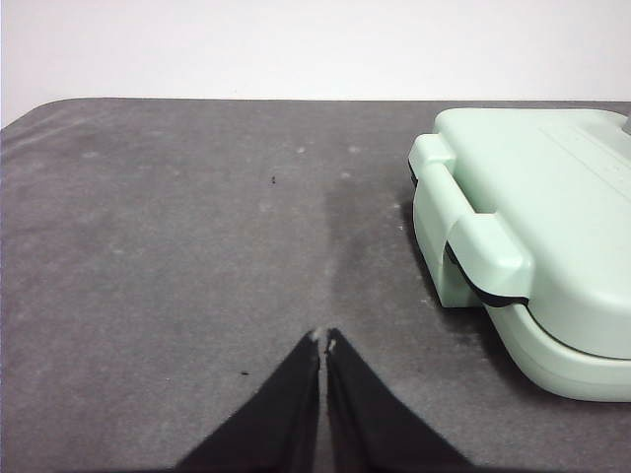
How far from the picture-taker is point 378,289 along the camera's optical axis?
32.2 centimetres

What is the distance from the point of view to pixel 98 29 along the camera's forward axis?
632 mm

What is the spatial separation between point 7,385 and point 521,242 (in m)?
0.29

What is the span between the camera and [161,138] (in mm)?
553

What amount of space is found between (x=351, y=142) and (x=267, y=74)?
0.21 metres

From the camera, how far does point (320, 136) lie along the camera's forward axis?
1.859 ft

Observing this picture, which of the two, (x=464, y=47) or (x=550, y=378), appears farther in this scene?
(x=464, y=47)

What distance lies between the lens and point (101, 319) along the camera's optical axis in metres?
0.29

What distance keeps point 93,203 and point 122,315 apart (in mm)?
168

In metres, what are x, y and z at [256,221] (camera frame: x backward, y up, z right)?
(-0.395, 0.014, -0.059)

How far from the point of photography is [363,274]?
1.101 feet

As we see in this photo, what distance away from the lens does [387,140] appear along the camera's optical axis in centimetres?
55.9

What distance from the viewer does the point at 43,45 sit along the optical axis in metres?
0.64

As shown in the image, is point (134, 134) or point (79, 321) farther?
point (134, 134)

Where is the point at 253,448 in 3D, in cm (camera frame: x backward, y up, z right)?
(-7.1, -3.3, -1.1)

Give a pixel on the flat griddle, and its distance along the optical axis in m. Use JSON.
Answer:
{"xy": [552, 228], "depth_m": 0.225}

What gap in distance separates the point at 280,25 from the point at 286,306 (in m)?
0.49

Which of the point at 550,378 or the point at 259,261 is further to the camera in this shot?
the point at 259,261
